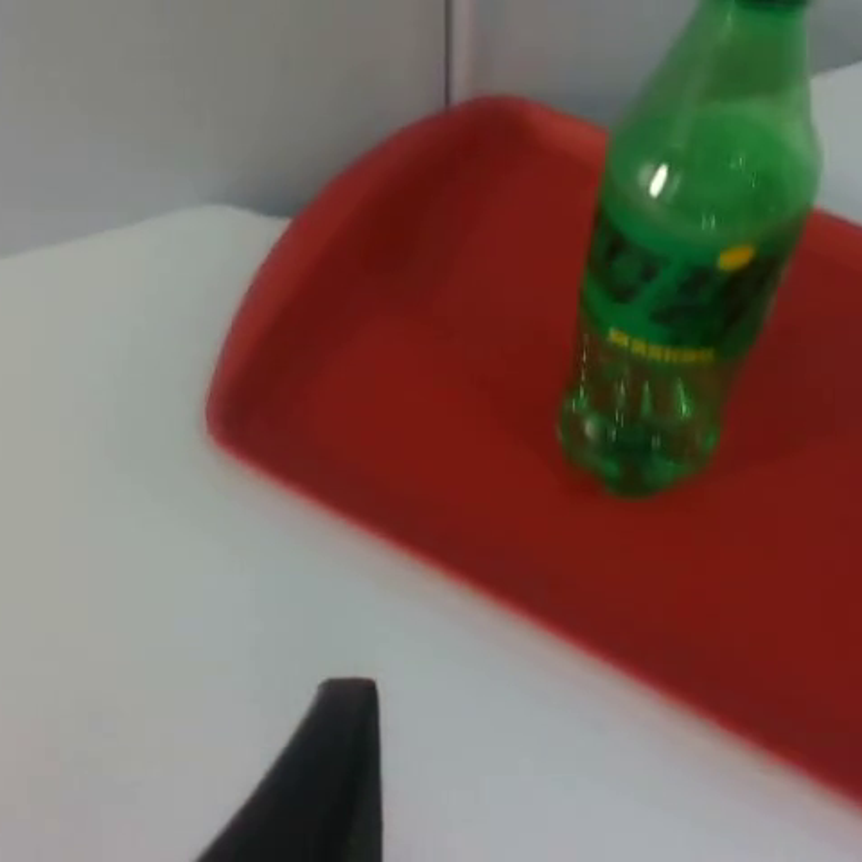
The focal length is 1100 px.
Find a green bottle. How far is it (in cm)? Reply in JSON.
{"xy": [713, 157], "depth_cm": 31.4}
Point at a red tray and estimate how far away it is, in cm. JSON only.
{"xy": [792, 593], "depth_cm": 42.9}
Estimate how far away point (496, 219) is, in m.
0.541
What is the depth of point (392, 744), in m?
0.402
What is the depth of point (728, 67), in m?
0.303
